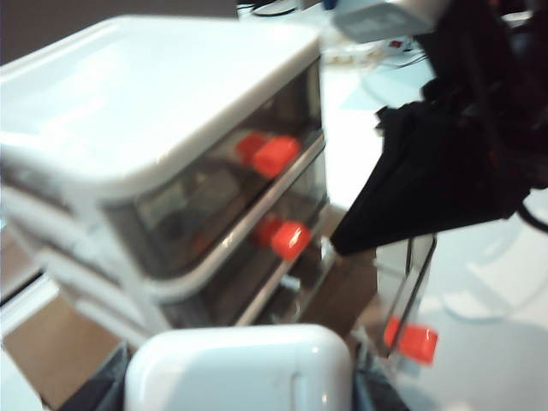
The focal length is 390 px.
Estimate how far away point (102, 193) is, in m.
0.120
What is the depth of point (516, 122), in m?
0.168
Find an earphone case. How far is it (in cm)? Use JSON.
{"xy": [241, 371], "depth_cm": 8.6}
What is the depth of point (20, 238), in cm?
23.3
